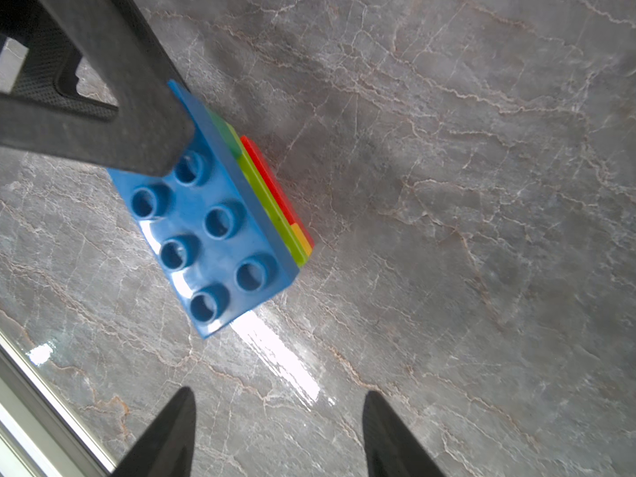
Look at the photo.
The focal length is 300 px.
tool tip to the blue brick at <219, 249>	5 centimeters.
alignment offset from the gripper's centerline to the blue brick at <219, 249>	2 centimeters left / 4 centimeters up.
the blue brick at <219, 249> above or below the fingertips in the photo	Above.
